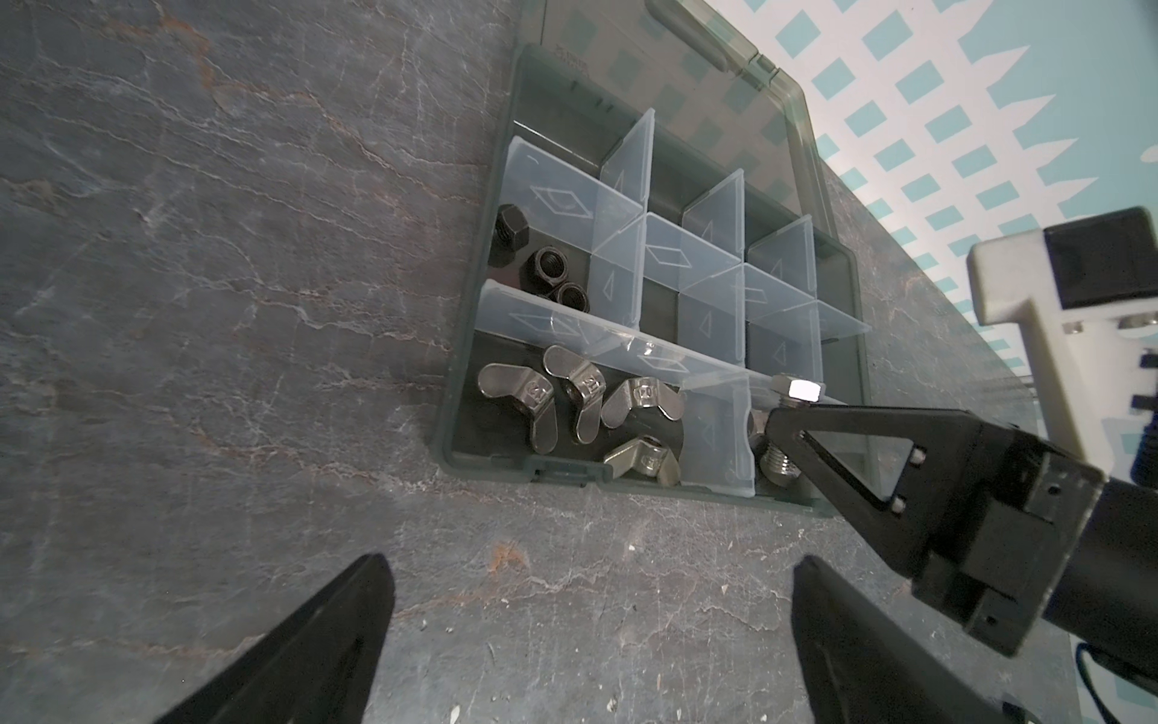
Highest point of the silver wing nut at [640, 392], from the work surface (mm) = 18
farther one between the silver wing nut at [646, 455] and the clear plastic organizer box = clear plastic organizer box
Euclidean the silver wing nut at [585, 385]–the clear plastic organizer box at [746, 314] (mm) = 156
